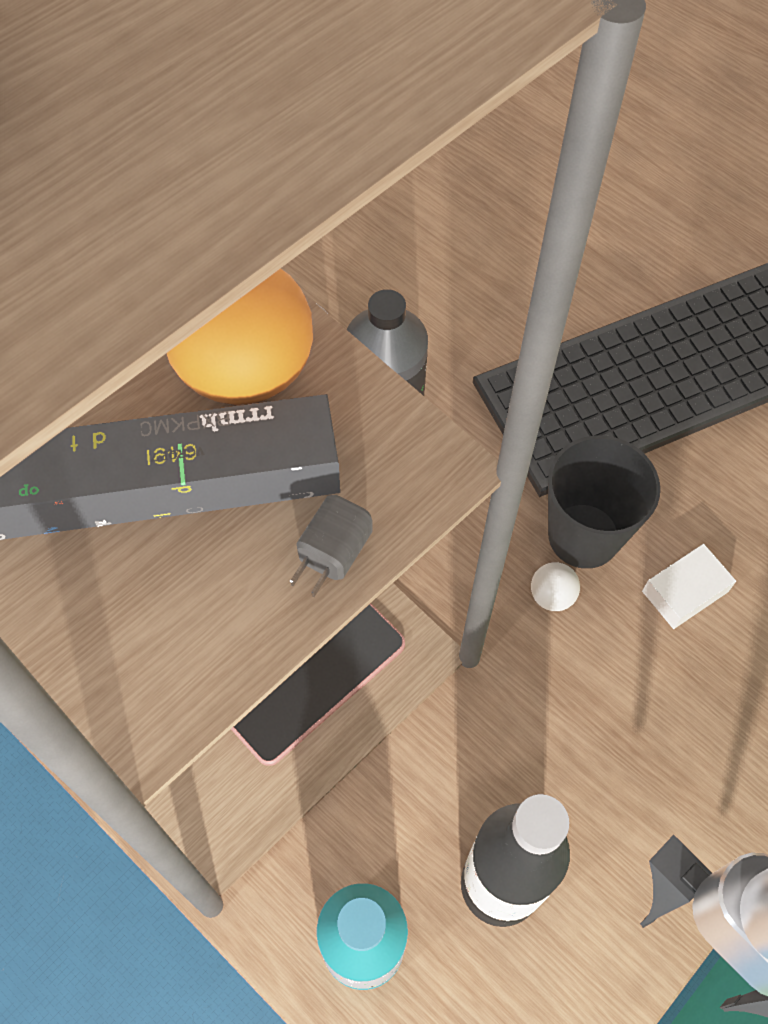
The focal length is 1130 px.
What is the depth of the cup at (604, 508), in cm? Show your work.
Actual size ≈ 10.6 cm
Edge pixels: (604, 436), (604, 563)
Apparent size = 563 - 436 = 127 px
Distance from the camera = focal length × actual size / apparent size = 1130 × 10.6 / 127 = 94.3 cm
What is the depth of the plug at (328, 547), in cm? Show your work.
Actual size ≈ 3.0 cm
Edge pixels: (304, 532), (352, 562)
Apparent size = √((352 - 304)² + (562 - 532)²) = 57 px
Distance from the camera = focal length × actual size / apparent size = 1130 × 3.0 / 57 = 59.5 cm
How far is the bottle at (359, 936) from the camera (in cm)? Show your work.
Actual size ≈ 5.8 cm
Edge pixels: (317, 936), (407, 936)
Apparent size = 407 - 317 = 90 px
Distance from the camera = focal length × actual size / apparent size = 1130 × 5.8 / 90 = 72.8 cm
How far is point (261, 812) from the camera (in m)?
0.856
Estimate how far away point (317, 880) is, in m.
0.840
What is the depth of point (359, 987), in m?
0.782
